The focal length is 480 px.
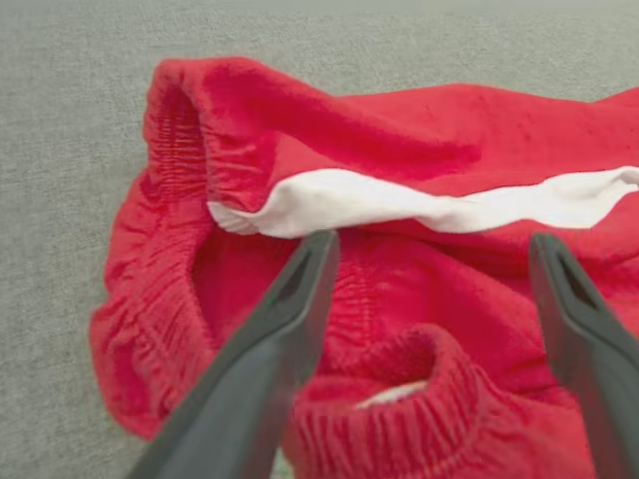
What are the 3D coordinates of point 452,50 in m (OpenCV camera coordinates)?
(0.082, -0.119, 0.284)

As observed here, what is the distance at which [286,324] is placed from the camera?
82 millimetres

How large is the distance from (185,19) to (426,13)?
0.158 metres

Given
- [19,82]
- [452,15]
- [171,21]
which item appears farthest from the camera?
[452,15]

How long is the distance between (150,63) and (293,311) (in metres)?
0.203

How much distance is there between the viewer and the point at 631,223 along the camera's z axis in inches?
5.91

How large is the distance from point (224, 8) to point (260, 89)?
179 millimetres

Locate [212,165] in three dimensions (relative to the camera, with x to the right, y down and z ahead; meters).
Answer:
(-0.029, -0.021, 0.141)

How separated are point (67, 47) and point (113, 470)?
20.3cm

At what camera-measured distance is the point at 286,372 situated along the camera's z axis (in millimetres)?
80

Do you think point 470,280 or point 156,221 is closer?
point 470,280

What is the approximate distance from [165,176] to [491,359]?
0.385ft

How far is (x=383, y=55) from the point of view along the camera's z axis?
0.887ft

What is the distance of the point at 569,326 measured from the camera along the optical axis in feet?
0.236

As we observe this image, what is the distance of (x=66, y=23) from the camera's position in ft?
0.879

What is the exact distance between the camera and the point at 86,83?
0.233m

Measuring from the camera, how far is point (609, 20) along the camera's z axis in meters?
0.353

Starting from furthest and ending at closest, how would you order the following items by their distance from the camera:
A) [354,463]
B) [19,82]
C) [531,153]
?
[19,82] → [531,153] → [354,463]

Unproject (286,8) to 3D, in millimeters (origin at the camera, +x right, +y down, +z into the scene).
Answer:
(-20, -146, 303)

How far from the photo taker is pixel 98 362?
0.472ft

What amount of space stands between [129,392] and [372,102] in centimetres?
13.6

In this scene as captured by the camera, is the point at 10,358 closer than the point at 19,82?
Yes
